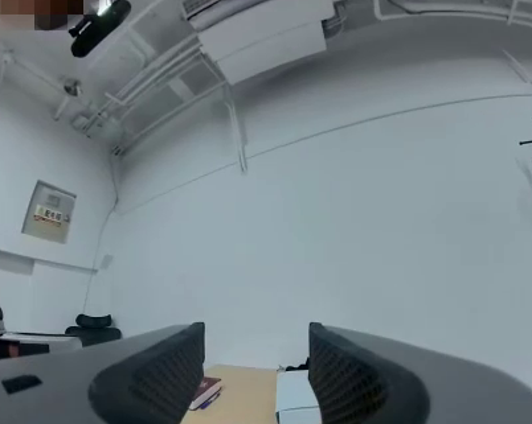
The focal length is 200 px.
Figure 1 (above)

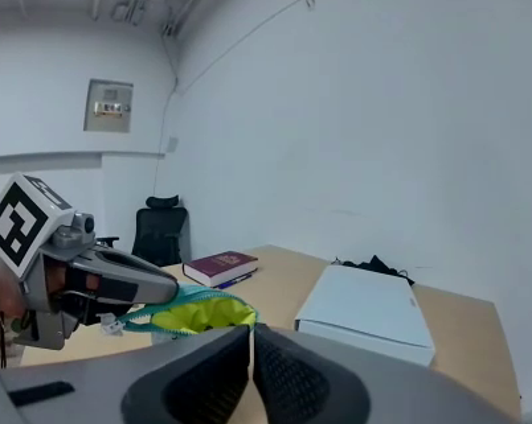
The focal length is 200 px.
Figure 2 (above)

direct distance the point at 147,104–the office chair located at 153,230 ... 1.35 m
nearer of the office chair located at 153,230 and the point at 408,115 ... the point at 408,115
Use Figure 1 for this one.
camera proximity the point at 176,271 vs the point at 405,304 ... the point at 405,304
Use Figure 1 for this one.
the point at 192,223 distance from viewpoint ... 1.43 m
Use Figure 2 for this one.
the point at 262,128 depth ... 1.08 m
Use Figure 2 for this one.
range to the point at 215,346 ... 0.08 m
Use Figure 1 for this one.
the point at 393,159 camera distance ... 1.04 m
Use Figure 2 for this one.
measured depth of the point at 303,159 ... 0.91 m
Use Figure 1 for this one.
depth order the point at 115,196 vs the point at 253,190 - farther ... the point at 115,196
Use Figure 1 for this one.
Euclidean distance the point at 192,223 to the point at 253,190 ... 0.53 m
